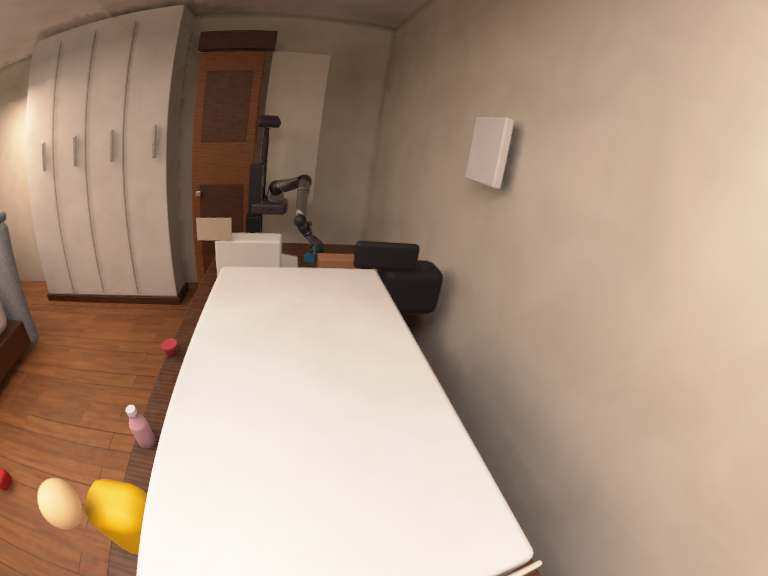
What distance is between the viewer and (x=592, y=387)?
0.720 metres

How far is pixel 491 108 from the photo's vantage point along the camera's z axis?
1.151 meters

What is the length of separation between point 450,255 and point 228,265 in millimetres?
1045

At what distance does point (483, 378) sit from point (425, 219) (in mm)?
984

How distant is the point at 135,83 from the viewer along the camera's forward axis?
1.609 m

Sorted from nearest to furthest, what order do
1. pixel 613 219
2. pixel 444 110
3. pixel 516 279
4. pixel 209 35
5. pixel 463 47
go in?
pixel 613 219, pixel 516 279, pixel 463 47, pixel 444 110, pixel 209 35

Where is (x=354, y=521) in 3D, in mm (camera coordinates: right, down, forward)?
(-36, 289, 321)

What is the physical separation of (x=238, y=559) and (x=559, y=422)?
3.016ft

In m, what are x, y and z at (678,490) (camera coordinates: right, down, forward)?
(0.671, 0.461, 0.396)

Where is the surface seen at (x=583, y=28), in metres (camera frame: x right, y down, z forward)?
(0.619, -0.805, 0.618)

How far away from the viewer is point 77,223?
75.45 inches

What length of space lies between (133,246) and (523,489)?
320.7 cm

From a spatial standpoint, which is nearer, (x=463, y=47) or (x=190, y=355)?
(x=190, y=355)

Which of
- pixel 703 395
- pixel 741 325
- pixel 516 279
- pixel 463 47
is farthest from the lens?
pixel 463 47

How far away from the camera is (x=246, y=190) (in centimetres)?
239.1

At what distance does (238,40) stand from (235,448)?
9.106 ft

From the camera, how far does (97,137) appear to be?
168.1cm

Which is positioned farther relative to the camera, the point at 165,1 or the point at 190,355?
the point at 165,1

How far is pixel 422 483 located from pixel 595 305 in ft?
2.178

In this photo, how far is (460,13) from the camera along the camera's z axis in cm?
127.8

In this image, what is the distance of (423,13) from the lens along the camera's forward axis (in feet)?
5.686

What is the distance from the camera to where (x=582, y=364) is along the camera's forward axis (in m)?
0.765

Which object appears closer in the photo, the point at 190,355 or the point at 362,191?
the point at 190,355
